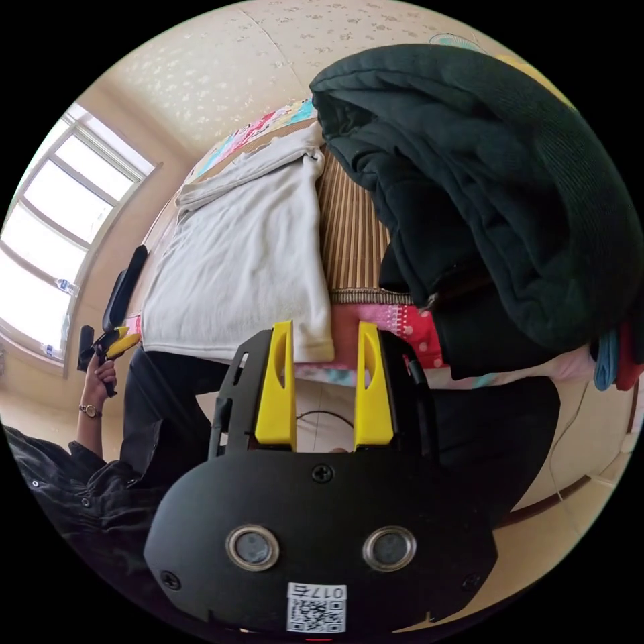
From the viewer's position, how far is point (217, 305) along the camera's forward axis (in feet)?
0.883

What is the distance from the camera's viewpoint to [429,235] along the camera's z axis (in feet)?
0.311

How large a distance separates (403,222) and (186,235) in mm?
547

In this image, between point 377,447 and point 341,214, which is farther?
point 341,214

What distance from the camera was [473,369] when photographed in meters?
0.113

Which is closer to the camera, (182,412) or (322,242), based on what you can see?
(322,242)

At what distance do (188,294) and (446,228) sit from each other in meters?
0.411

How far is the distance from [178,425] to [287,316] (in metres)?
0.422

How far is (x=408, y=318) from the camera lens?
186 millimetres

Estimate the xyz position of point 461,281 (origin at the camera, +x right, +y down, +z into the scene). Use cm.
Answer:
(8.4, -2.8, 9.2)

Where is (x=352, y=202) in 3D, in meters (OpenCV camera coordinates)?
(0.049, -0.196, 0.253)

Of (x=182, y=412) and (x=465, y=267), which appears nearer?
(x=465, y=267)

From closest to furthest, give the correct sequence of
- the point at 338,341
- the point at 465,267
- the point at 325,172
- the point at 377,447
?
the point at 377,447, the point at 465,267, the point at 338,341, the point at 325,172

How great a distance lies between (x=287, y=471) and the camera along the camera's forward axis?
0.144 feet

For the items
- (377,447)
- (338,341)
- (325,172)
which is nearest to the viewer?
(377,447)

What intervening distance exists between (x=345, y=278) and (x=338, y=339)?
0.071m

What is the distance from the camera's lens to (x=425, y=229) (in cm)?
9.6

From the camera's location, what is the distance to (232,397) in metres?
0.072

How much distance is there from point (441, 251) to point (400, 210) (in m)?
0.039

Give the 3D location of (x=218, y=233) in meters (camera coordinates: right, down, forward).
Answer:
(-0.224, -0.204, 0.341)

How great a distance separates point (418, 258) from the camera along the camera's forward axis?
0.102 meters

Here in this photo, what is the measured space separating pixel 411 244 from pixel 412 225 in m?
0.012

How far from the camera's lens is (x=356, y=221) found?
23.9 centimetres
